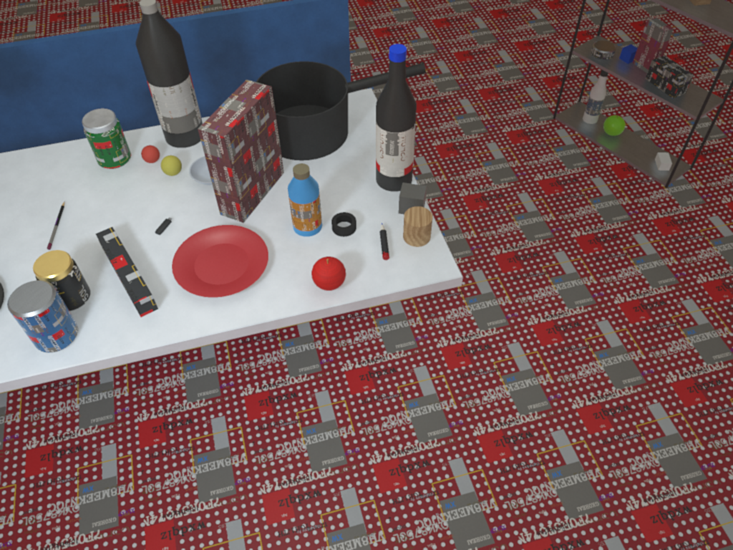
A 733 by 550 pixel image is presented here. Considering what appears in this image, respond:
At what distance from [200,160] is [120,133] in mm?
169

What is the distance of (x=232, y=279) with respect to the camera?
1.191 meters

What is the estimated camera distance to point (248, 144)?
3.946 ft

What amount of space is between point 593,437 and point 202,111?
1416 mm

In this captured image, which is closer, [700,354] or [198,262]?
[198,262]

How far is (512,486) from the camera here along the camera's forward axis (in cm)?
176.3

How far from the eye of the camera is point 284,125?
1.334 meters

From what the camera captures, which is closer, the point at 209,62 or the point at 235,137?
the point at 235,137

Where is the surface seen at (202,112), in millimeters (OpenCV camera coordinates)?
(-446, -442, 1782)

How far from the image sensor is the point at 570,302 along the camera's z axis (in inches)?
84.74

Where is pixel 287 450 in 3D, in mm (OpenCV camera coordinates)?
(-222, 491, 1836)

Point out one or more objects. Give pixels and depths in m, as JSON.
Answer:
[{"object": "ball", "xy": [150, 154], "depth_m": 1.375}, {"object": "marker", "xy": [384, 243], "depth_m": 1.232}]

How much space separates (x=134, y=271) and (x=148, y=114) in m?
0.738

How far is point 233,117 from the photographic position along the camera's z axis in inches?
45.52

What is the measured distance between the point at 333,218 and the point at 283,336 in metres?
0.890

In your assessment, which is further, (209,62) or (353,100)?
(209,62)

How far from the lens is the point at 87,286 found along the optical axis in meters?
1.163

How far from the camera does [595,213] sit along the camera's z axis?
94.87 inches
